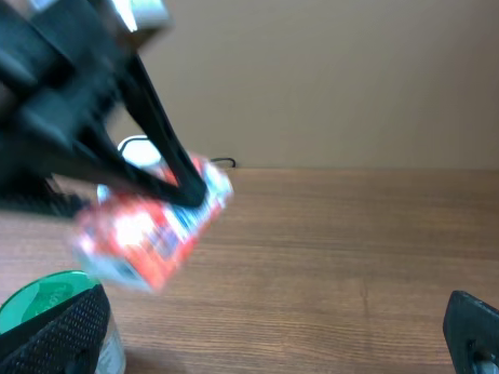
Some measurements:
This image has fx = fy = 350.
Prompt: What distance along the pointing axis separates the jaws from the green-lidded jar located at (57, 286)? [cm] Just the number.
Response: 12.2

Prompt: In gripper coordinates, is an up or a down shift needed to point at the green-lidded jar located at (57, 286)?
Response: down

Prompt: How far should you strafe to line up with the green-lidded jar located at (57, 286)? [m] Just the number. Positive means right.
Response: -0.158

